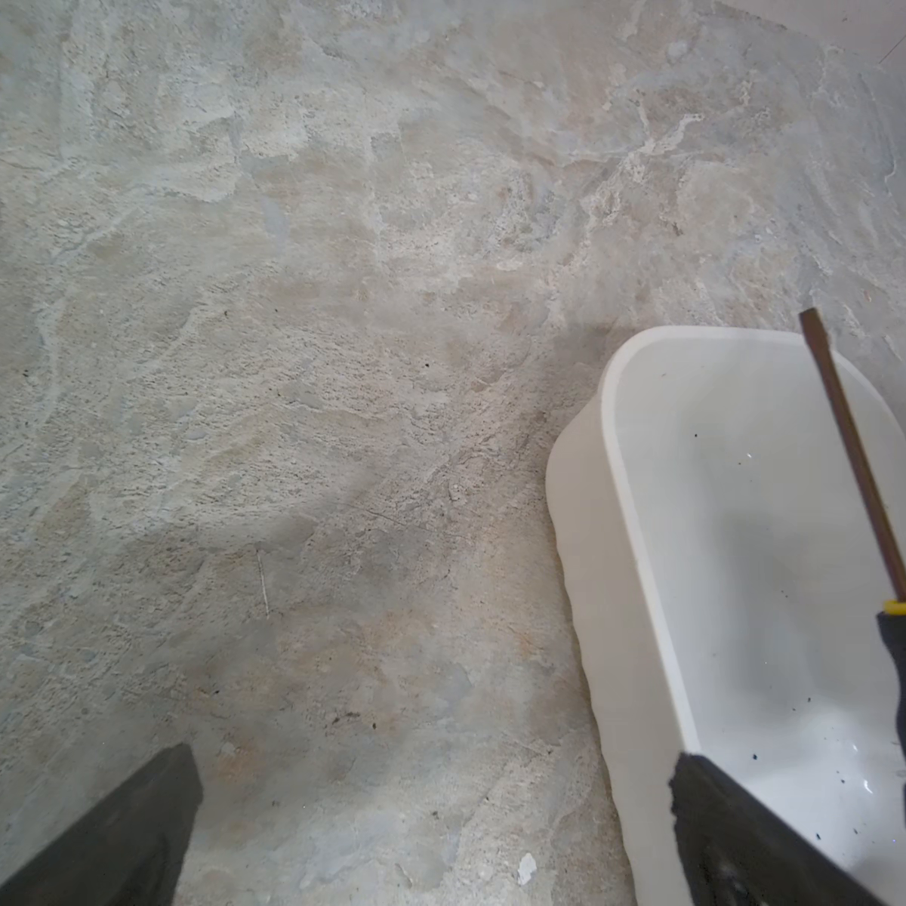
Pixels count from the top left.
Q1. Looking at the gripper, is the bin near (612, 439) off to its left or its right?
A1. Right, no doubt.

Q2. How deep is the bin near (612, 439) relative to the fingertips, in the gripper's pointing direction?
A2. It's 9.7 cm.

